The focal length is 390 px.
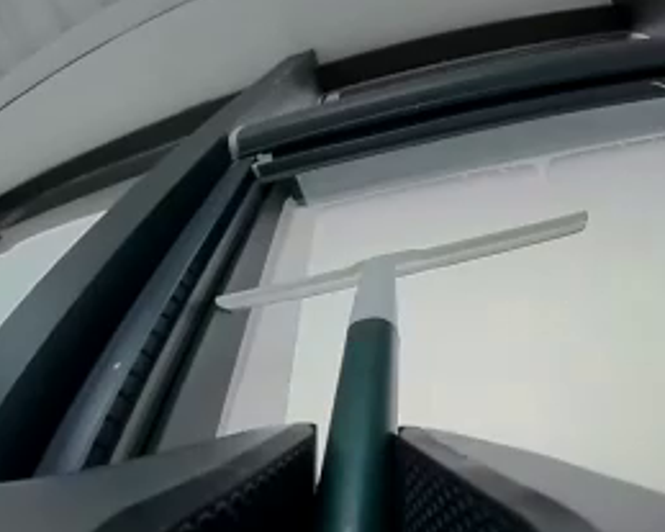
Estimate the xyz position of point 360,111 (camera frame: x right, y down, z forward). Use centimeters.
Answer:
(2.7, -15.3, 36.8)

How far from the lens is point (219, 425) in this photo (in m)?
0.235

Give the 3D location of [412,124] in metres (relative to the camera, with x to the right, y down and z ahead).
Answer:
(0.076, -0.137, 0.357)

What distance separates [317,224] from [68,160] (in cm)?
133.4

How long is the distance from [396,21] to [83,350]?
1.046 metres

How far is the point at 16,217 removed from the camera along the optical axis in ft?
4.469

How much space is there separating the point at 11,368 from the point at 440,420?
0.229 meters

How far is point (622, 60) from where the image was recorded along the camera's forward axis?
297 mm

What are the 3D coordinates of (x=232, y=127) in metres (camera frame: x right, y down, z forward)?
(-0.119, -0.162, 0.437)

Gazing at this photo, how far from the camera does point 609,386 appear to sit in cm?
18.0

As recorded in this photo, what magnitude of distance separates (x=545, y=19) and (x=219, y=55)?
91.4cm

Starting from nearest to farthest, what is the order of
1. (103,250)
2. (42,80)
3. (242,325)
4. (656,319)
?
(656,319)
(103,250)
(242,325)
(42,80)

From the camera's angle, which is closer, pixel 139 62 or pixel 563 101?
pixel 563 101

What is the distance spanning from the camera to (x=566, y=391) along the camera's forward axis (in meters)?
0.189

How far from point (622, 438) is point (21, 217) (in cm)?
186.7

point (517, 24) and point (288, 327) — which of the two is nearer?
point (288, 327)

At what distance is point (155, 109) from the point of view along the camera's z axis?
1.132 meters

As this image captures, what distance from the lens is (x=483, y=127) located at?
1.118ft

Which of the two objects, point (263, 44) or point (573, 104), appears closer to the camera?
point (573, 104)

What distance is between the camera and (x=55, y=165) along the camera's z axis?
1287 mm

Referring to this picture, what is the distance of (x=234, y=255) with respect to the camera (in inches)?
12.24

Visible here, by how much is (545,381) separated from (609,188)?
0.225 meters

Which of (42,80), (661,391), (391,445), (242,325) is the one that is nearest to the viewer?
(391,445)
